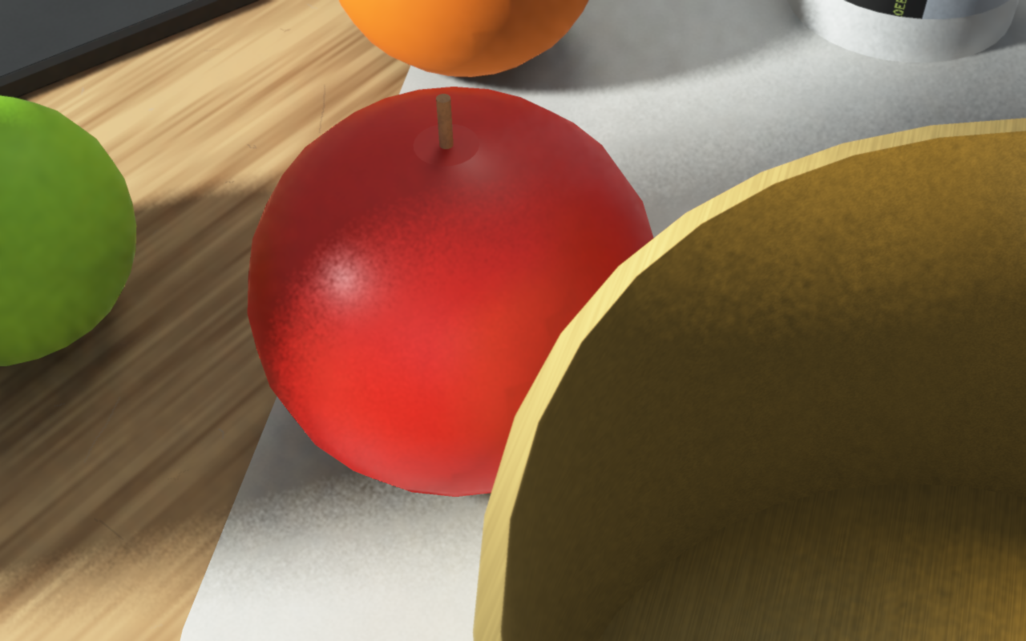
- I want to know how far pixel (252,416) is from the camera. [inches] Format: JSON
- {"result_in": 10.6}
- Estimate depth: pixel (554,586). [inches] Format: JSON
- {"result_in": 7.3}
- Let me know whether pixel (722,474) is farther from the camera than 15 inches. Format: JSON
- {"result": false}
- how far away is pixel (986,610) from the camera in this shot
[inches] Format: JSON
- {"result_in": 9.1}
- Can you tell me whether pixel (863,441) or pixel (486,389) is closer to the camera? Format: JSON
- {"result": "pixel (486,389)"}
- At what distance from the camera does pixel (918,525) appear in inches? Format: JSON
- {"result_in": 9.6}
